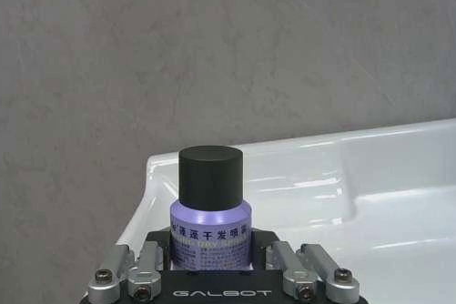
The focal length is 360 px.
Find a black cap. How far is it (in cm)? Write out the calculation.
Pixel: (210, 169)
Edge pixels: (179, 178), (242, 178)
Apparent size = 242 - 179 = 63 px
True size ≈ 3.2 cm
Distance = focal length × true size / apparent size = 360 × 3.2 / 63 = 18.3 cm
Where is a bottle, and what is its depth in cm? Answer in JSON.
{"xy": [210, 215], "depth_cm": 17.9}
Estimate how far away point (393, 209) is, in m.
0.364
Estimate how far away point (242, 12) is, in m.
0.391
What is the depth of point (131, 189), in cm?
46.6
